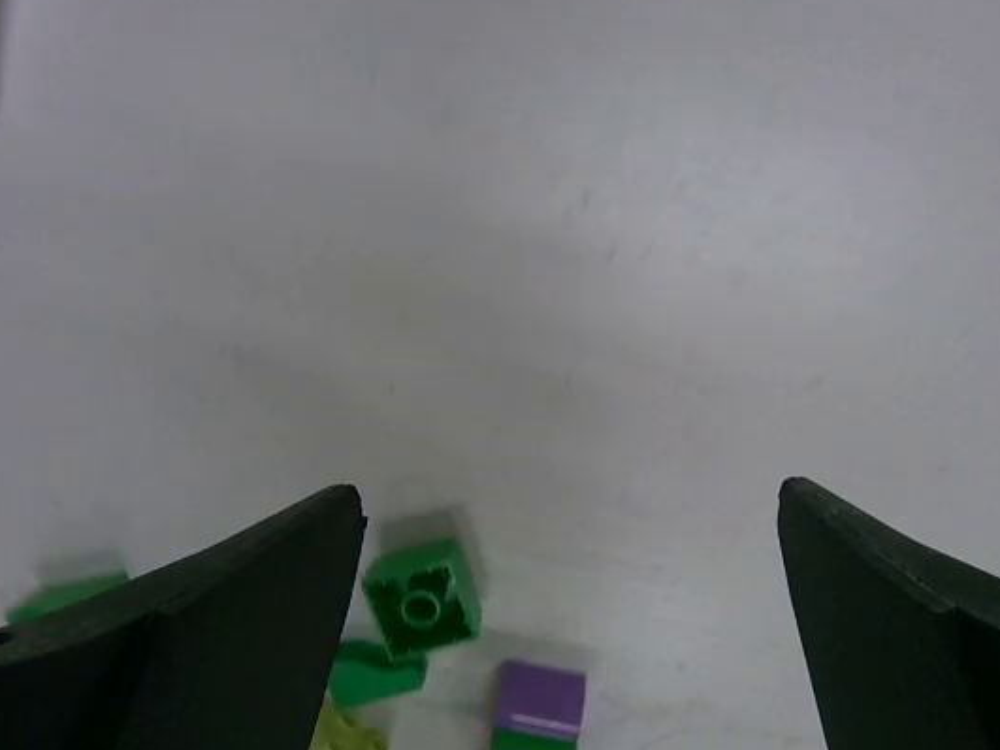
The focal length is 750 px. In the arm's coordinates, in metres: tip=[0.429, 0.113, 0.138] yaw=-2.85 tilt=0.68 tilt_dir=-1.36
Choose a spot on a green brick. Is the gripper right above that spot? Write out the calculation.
Green brick: pixel (513, 749)
Going straight down, the gripper lands at: (559, 392)
Error right in the picture: about -0.019 m
Error up in the picture: about -0.123 m
Picture right, in the arm's axes = (cos(yaw), sin(yaw)) = (cos(-2.85), sin(-2.85)) = (-0.958, -0.287)
Picture up, in the arm's axes = (-sin(yaw), cos(yaw)) = (0.287, -0.958)
Move = error right * picture right + error up * picture up = -0.019 * (-0.958, -0.287) + (-0.123) * (0.287, -0.958) = (-0.017, 0.123) m
Goal = tip + move = (0.429, 0.113) + (-0.017, 0.123) = (0.412, 0.236) m
Length of the move = sqrt((-0.017)^2 + 0.123^2) = 0.124 m
Lined up (within 0.02 m)? 0.124 >= 0.02, so no
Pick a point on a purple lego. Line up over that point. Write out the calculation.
Purple lego: pixel (539, 696)
Going straight down, the gripper lands at: (559, 392)
Error right in the picture: about -0.010 m
Error up in the picture: about -0.114 m
Picture right, in the arm's axes = (cos(yaw), sin(yaw)) = (cos(-2.85), sin(-2.85)) = (-0.958, -0.287)
Picture up, in the arm's axes = (-sin(yaw), cos(yaw)) = (0.287, -0.958)
Move = error right * picture right + error up * picture up = -0.010 * (-0.958, -0.287) + (-0.114) * (0.287, -0.958) = (-0.023, 0.112) m
Goal = tip + move = (0.429, 0.113) + (-0.023, 0.112) = (0.406, 0.225) m
Length of the move = sqrt((-0.023)^2 + 0.112^2) = 0.114 m
Lined up already (within 0.02 m)? 0.114 >= 0.02, so no
